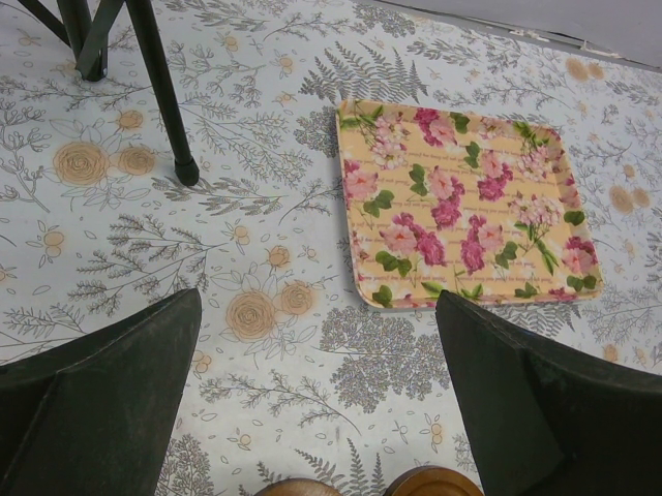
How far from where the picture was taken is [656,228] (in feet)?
1.715

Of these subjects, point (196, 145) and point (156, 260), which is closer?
point (156, 260)

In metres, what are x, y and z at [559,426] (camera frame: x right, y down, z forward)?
(0.044, 0.032, 0.074)

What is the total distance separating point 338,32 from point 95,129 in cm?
27.8

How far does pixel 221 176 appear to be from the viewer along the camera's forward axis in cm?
35.6

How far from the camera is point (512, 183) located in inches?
18.07

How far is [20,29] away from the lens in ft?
1.113

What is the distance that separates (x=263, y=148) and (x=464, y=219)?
0.217 m

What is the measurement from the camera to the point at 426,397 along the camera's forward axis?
354mm

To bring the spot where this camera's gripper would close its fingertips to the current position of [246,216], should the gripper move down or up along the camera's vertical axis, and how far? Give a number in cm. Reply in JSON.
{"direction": "up", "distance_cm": 4.9}

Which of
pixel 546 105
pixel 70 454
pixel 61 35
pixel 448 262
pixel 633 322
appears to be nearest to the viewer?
pixel 70 454

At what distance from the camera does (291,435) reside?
1.018ft

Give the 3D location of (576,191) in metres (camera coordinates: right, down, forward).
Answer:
(0.297, -0.070, 0.470)

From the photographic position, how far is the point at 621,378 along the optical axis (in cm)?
7.0

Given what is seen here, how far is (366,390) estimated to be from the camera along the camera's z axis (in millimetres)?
339

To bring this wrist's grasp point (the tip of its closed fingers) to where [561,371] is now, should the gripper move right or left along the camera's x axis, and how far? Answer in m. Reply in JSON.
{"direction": "right", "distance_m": 0.046}

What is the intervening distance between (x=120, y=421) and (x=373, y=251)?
0.997 feet

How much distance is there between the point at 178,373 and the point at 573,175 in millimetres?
538

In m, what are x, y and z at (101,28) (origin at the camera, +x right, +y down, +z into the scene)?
(-0.137, -0.139, 0.249)

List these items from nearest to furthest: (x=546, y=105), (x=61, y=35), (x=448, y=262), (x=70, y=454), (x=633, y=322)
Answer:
1. (x=70, y=454)
2. (x=61, y=35)
3. (x=448, y=262)
4. (x=633, y=322)
5. (x=546, y=105)

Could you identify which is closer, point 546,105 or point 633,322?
point 633,322

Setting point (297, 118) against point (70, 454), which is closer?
point (70, 454)

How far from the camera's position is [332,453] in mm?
315

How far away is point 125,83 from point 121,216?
12.7cm

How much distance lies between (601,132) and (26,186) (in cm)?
66.3

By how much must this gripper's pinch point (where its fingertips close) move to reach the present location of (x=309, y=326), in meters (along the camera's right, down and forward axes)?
(-0.010, 0.044, 0.191)

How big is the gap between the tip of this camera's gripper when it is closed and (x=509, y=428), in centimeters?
7.5
